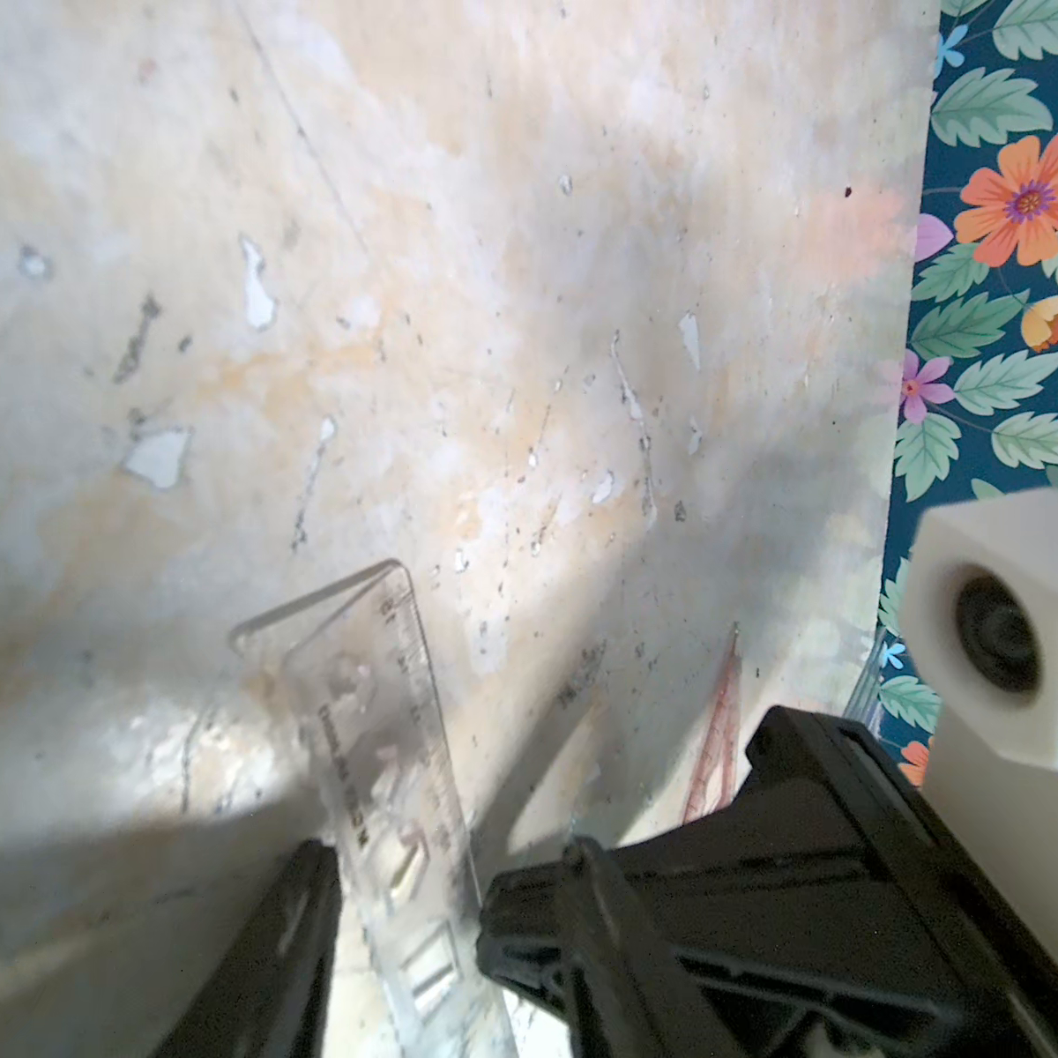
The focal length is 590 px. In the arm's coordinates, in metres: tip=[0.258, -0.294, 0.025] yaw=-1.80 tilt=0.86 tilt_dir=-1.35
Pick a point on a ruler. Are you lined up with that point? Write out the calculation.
Ruler: at (371, 697)
Where the gripper would land if lowered vertically: (383, 819)
Offset right in the image ≈ -0.003 m
Offset up in the image ≈ 0.023 m
Image right, in the arm's axes = (cos(yaw), sin(yaw)) = (cos(-1.80), sin(-1.80)) = (-0.227, -0.974)
Image up, in the arm's axes = (-sin(yaw), cos(yaw)) = (0.974, -0.227)
Move = offset right × image right + offset up × image up = -0.003 × (-0.227, -0.974) + 0.023 × (0.974, -0.227) = (0.023, -0.002) m
New position = tip + move = (0.258, -0.294) + (0.023, -0.002) = (0.281, -0.296) m
Distance to move = √(0.023² + (-0.002)²) = 0.023 m
Lined up (within 0.02 m)? 0.023 ≥ 0.02, so no
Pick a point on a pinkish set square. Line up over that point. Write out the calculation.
Pinkish set square: at (718, 733)
Where the gripper would land if lowered vertically: (383, 819)
Offset right in the image ≈ 0.182 m
Offset up in the image ≈ -0.049 m (measured parallel to the ground, though from here the point appears above the landing spot)
Image right, in the arm's axes = (cos(yaw), sin(yaw)) = (cos(-1.80), sin(-1.80)) = (-0.227, -0.974)
Image up, in the arm's axes = (-sin(yaw), cos(yaw)) = (0.974, -0.227)
Move = offset right × image right + offset up × image up = 0.182 × (-0.227, -0.974) + (-0.049) × (0.974, -0.227) = (-0.089, -0.166) m
New position = tip + move = (0.258, -0.294) + (-0.089, -0.166) = (0.169, -0.460) m
Distance to move = √((-0.089)² + (-0.166)²) = 0.188 m
Lined up before moving (within 0.02 m)? 0.188 ≥ 0.02, so no
